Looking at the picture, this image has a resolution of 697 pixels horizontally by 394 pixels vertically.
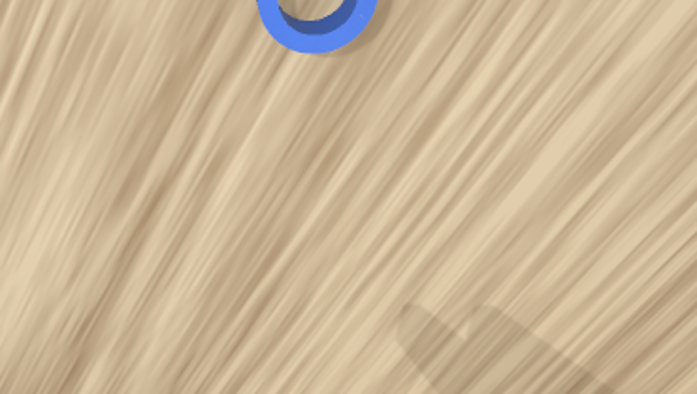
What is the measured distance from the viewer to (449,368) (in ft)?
1.531

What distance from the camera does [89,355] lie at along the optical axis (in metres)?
0.422

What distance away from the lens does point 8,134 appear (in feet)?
1.146

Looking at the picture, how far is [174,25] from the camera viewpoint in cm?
33.9
